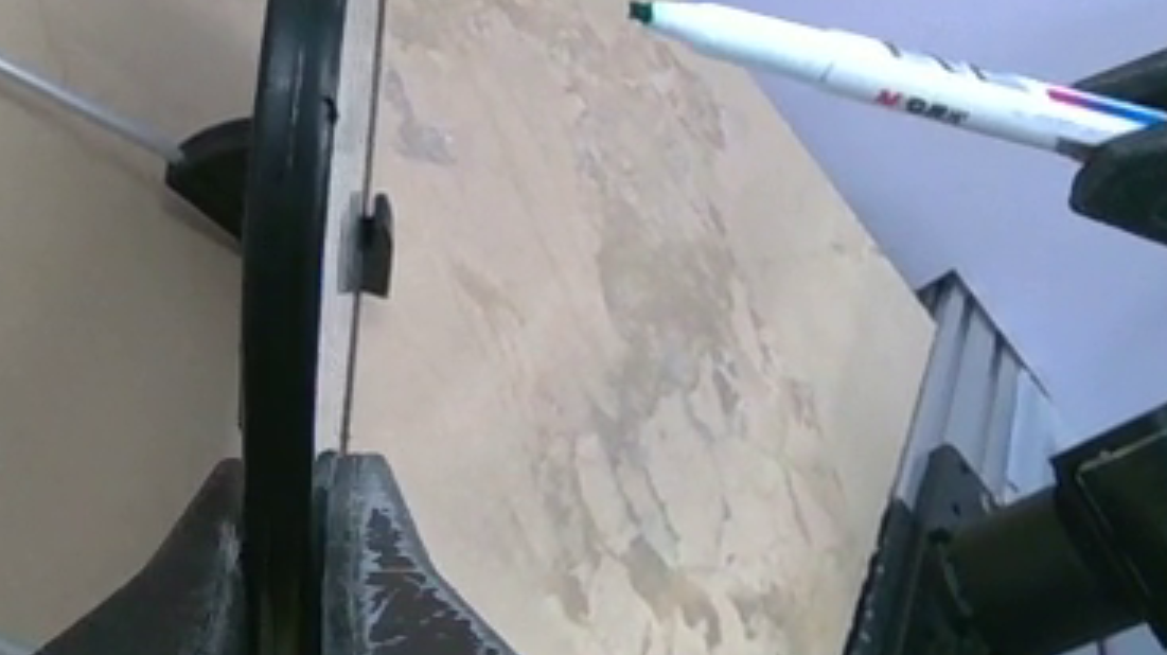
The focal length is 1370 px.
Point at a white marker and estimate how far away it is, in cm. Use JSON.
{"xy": [1041, 116], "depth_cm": 21.5}
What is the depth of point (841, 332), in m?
0.68
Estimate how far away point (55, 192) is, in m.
0.35
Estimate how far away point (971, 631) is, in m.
0.56
